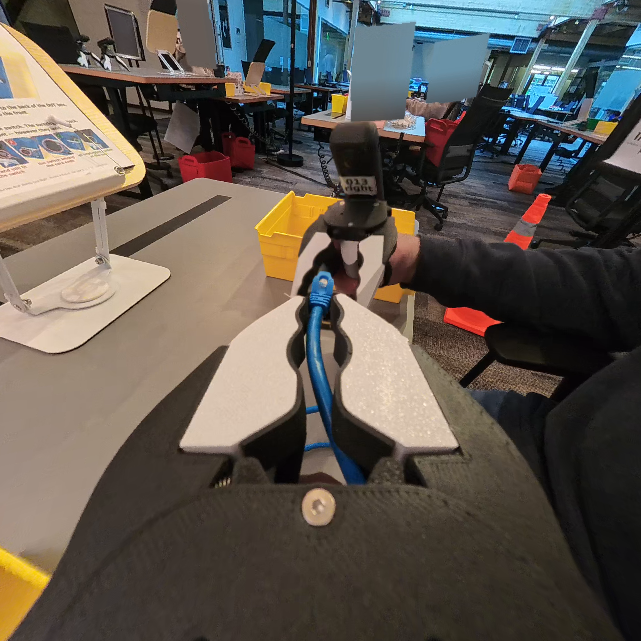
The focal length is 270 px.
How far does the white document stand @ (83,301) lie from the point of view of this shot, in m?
Its depth is about 0.424 metres.

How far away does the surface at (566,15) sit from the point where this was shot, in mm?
4747 millimetres from the camera.

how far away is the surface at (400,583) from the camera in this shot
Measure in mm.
Close to 41 millimetres.

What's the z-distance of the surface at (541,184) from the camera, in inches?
Approximately 160.7 inches.

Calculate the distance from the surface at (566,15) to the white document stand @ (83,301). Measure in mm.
Just about 8338 millimetres.

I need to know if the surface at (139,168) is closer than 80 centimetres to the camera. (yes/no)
yes

